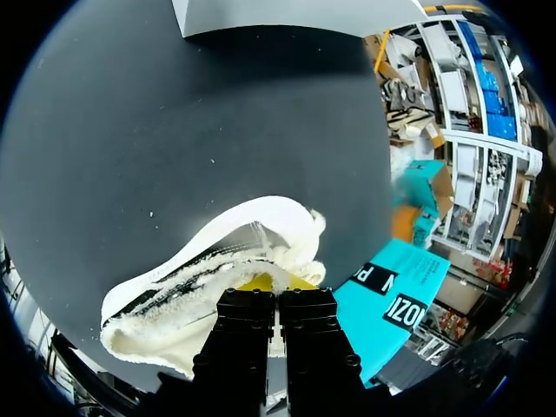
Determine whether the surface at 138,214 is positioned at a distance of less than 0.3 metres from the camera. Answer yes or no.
Yes
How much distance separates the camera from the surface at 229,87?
Somewhere near 14.1 centimetres.
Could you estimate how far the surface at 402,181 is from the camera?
Depth: 128.3 centimetres.
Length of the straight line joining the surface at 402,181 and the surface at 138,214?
I'd say 165.6 centimetres.
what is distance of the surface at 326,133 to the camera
Roughly 20.4 centimetres.
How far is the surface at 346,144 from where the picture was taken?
Estimated at 22.4 centimetres.
